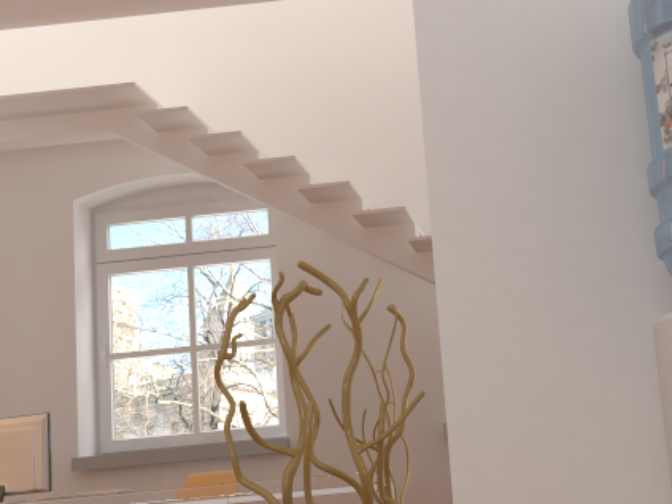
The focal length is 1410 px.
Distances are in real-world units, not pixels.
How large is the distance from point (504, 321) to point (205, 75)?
7148 mm

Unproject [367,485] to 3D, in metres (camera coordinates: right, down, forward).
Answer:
(0.06, 0.41, 2.55)

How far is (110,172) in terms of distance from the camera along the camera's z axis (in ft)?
30.5

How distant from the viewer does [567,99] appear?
238cm

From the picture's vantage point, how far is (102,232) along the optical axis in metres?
9.60

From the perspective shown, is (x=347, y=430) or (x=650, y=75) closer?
(x=650, y=75)

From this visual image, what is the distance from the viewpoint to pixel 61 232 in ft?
30.5

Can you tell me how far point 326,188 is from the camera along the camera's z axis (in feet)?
26.0

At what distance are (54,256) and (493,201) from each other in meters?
7.20

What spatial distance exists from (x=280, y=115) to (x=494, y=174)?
685cm

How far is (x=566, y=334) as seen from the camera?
7.63 ft

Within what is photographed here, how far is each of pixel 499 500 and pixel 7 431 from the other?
5.27 metres

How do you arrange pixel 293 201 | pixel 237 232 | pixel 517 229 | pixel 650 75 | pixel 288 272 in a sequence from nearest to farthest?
1. pixel 650 75
2. pixel 517 229
3. pixel 293 201
4. pixel 288 272
5. pixel 237 232

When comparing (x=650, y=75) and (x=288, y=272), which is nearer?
(x=650, y=75)

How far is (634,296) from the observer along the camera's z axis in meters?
2.32

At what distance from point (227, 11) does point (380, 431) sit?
7048 millimetres

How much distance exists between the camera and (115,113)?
28.3ft

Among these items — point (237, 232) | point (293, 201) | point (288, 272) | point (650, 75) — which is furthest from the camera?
point (237, 232)

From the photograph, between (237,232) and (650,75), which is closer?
(650,75)

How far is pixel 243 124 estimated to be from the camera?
30.2 feet

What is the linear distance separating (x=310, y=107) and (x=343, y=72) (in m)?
0.31

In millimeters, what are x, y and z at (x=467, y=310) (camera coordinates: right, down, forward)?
(221, 98, 2359)

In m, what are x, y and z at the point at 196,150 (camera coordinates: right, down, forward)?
(-0.83, -0.61, 8.52)
